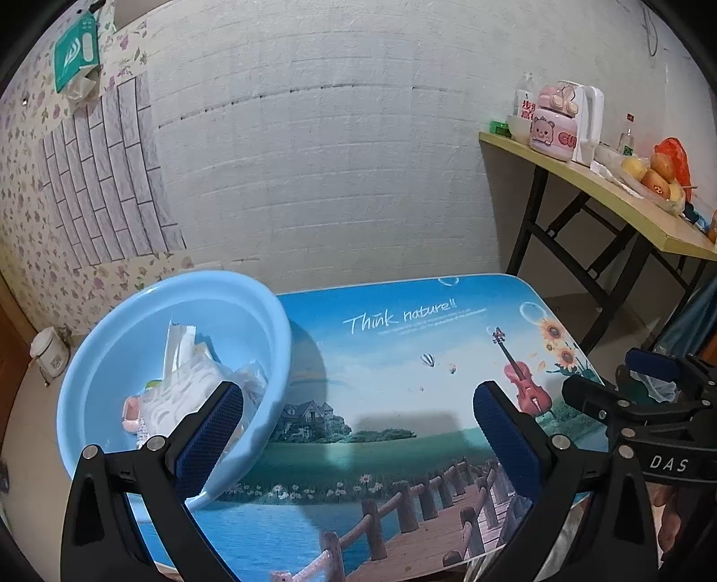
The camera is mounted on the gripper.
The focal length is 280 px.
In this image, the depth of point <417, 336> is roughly 32.3 centimeters.
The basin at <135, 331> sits 24.0 centimeters from the camera.
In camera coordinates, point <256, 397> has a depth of 23.8 centimeters.
